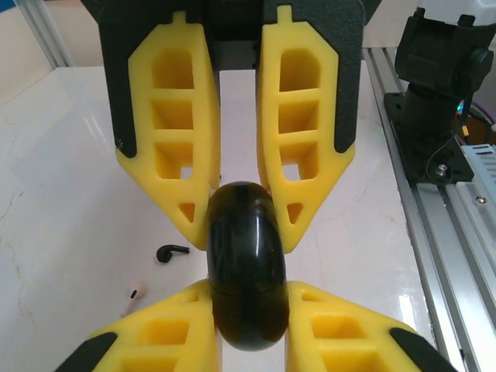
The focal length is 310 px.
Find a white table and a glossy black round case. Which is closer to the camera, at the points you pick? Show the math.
White table: pixel (63, 194), depth ≈ 39.2 cm
Glossy black round case: pixel (246, 279), depth ≈ 6.9 cm
Compare the depths: 6.9 < 39.2
Closer: glossy black round case
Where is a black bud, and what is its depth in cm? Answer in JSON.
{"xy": [163, 253], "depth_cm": 30.3}
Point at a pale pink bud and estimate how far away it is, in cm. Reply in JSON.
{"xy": [136, 293], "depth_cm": 27.1}
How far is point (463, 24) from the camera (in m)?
0.288
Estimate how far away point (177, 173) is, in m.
0.095
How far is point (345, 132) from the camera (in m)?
0.083
